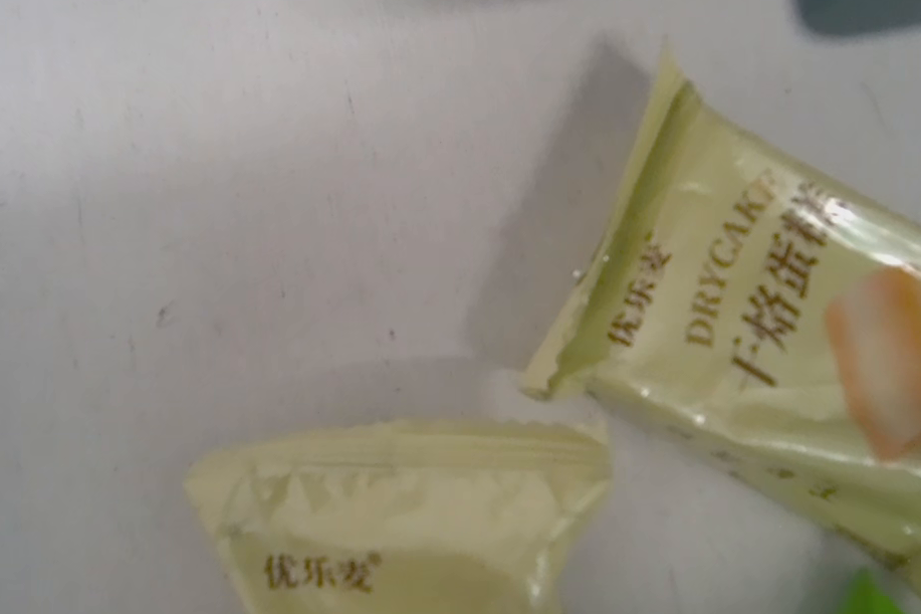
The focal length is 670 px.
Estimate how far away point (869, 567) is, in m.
0.113
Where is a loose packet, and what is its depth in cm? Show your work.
Location: (817, 343)
Opposite edges: (746, 482), (893, 213)
Size in the image = √((893 − 746)² + (482 − 213)²) = 307 px
True size ≈ 4.5 cm
Depth = focal length × true size ÷ size in the image = 670 × 4.5 ÷ 307 = 9.8 cm
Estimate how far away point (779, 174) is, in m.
0.106
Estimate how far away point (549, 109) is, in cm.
12.2
